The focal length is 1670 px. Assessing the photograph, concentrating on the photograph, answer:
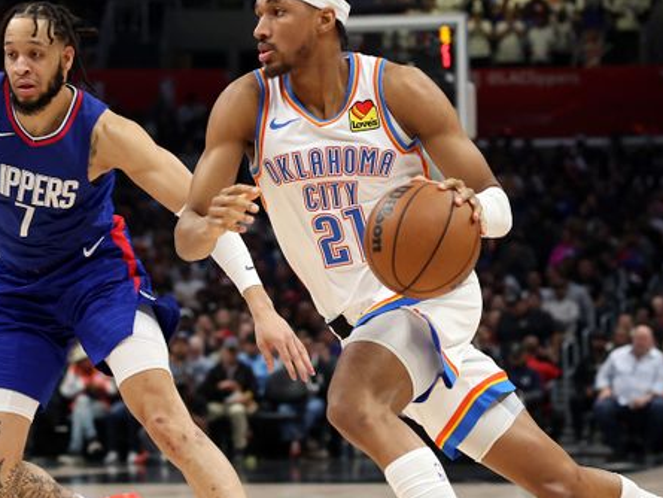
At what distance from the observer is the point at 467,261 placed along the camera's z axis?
465 centimetres

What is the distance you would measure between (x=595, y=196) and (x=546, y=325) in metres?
5.48

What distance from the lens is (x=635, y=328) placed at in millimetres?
15737

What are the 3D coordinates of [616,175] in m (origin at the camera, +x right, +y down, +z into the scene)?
(3.95, -1.02, 23.24)

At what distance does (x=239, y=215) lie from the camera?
468 cm

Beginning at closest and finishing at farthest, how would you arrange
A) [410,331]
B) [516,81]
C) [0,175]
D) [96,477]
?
[410,331] < [0,175] < [96,477] < [516,81]

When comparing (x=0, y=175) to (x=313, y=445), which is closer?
(x=0, y=175)

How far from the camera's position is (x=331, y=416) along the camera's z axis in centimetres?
473

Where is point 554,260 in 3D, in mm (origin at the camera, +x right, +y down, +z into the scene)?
(2764, 138, 20681)

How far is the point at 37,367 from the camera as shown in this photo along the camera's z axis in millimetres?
5903

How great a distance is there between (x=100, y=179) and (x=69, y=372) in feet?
36.7

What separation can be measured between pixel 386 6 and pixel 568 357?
4.88 metres

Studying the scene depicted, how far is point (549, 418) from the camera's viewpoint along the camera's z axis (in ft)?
53.5

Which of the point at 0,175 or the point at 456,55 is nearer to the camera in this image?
the point at 0,175

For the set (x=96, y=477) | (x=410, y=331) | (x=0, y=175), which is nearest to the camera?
(x=410, y=331)

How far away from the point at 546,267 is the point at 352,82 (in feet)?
53.2

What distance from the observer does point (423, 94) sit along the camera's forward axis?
4.99 metres

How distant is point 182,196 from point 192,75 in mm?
20531

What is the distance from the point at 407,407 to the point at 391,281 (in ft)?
1.68

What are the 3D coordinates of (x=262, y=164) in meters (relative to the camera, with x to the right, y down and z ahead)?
(-0.21, -0.26, 5.12)

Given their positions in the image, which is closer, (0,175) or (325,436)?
(0,175)

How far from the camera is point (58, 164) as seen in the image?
5822 millimetres

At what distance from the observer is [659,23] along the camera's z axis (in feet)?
86.3
